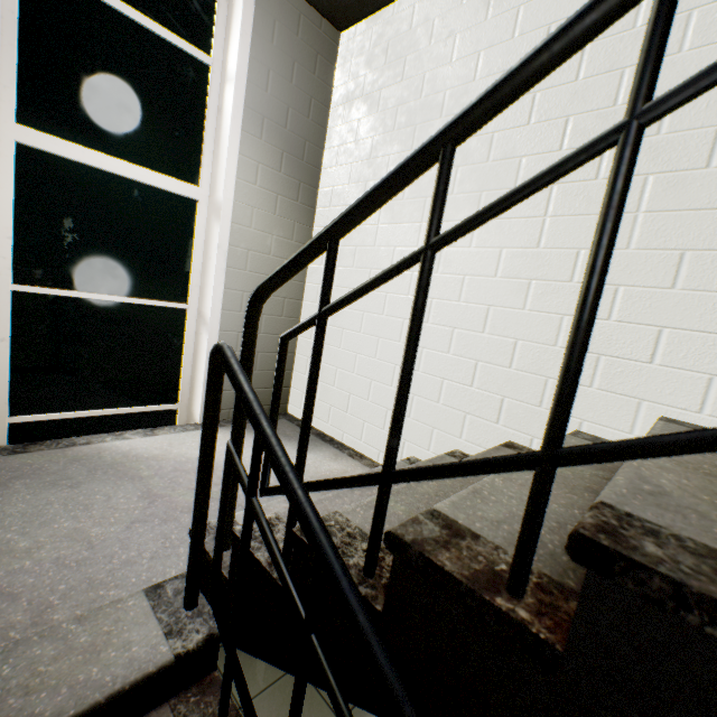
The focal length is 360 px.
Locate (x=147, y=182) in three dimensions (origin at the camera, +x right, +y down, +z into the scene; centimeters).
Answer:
(-143, -120, 243)

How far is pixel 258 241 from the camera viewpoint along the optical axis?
291 centimetres

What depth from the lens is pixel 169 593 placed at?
4.27 feet

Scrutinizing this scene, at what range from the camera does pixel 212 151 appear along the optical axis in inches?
105

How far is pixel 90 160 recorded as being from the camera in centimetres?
220

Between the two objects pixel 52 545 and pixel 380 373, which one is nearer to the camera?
pixel 52 545

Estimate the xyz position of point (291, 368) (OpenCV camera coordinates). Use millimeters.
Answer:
(-639, 91, 3436)

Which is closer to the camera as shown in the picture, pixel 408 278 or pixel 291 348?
pixel 408 278

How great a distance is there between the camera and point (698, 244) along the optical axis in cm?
151

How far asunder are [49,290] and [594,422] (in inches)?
125

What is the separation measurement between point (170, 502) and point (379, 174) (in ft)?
8.42

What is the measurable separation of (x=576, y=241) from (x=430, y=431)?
1.38 m

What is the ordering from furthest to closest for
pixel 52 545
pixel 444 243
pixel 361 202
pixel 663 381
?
pixel 663 381, pixel 52 545, pixel 361 202, pixel 444 243

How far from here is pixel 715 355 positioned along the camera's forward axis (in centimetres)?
147

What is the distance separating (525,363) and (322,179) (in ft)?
7.78

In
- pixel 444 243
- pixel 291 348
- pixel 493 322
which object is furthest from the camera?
pixel 291 348

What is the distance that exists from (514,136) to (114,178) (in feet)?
8.15

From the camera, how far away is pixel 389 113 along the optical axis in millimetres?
2662

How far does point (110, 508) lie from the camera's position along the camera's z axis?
1703 millimetres

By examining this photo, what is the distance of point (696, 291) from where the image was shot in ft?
4.95

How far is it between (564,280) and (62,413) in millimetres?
3173

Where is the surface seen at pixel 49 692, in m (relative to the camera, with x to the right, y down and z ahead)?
(-0.82, 0.88, 0.95)

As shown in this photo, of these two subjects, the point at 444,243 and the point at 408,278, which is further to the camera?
the point at 408,278
